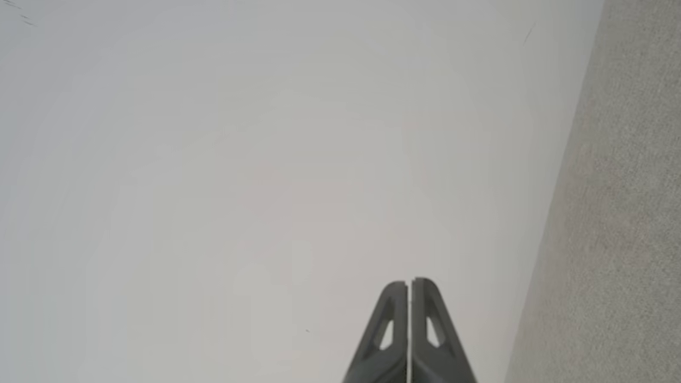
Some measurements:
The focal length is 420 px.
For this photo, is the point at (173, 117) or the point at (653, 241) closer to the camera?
The point at (653, 241).
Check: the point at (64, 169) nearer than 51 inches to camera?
Yep.
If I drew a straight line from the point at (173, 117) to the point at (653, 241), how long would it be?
~20 inches.
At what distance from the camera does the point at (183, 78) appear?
~20 inches.
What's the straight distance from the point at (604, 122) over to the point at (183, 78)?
~17 inches.
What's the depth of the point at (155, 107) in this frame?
~21 inches.
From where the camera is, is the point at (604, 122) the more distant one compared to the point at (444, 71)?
Nope.
